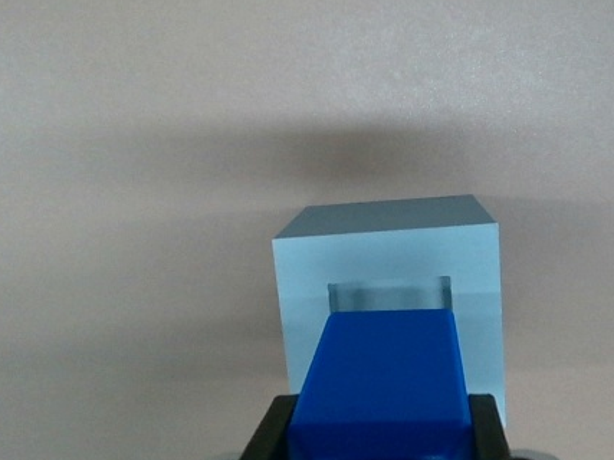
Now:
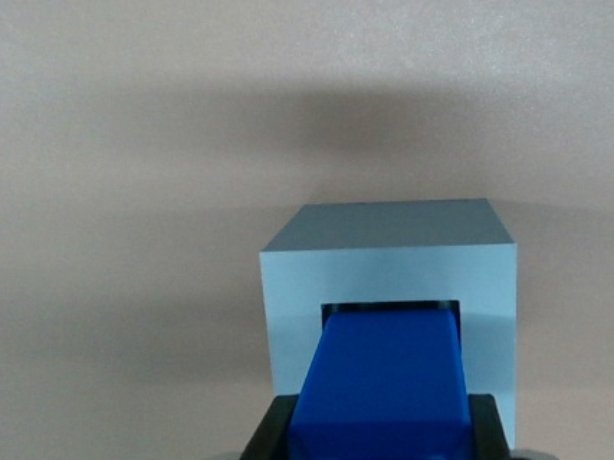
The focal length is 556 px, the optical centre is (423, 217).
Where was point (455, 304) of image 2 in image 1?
[447, 281]
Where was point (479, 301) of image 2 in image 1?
[468, 279]
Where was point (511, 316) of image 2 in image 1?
[496, 293]
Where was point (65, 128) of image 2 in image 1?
[86, 145]
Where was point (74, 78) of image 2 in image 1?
[94, 99]
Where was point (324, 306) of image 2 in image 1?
[331, 287]
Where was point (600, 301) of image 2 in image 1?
[580, 285]
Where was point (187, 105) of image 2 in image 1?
[198, 120]
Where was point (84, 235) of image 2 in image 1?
[103, 243]
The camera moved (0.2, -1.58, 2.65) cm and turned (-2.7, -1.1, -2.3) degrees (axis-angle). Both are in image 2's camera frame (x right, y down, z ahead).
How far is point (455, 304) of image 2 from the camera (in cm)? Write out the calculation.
Same point in image 1: (447, 281)
Lens distortion: small
Without the rotation = (447, 281) rotated by (2.7, 1.1, 2.3) degrees = (456, 256)
Parallax in y = 256 − 304 = -48 px
Pixels from centre = 256 − 217 = 39 px
Depth = (focal length × move down − pixels from centre × move ahead) / parallax = (556 × (-1.58) − 39 × 2.65) / (-48) = (-878.48 − 103.35) / (-48) = -981.83 / (-48) = 20.5 cm
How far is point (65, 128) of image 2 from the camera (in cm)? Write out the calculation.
Same point in image 1: (86, 145)
Lens distortion: small
Without the rotation = (86, 145) rotated by (2.7, 1.1, 2.3) degrees = (102, 106)
Parallax in x = 102 − 65 = 37 px
Pixels from centre = 102 − 423 = -321 px
Depth = (focal length × move right − pixels from centre × move ahead) / parallax = (556 × 0.2 − (-321) × 2.65) / 37 = (111.2 − (-850.65)) / 37 = 961.85 / 37 = 26.0 cm
